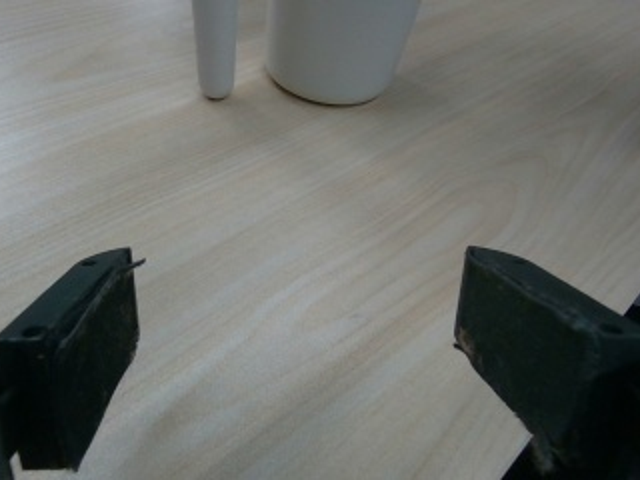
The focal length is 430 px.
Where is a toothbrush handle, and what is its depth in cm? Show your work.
Position in the image: (221, 47)
Endpoints: (197, 50), (235, 50)
Size in pixels = 235 - 197 = 38 px
True size ~ 1.7 cm
Depth = focal length * true size / size in pixels = 430 * 1.7 / 38 = 19.2 cm
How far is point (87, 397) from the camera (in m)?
0.072
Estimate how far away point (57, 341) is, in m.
0.064
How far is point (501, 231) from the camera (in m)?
0.174
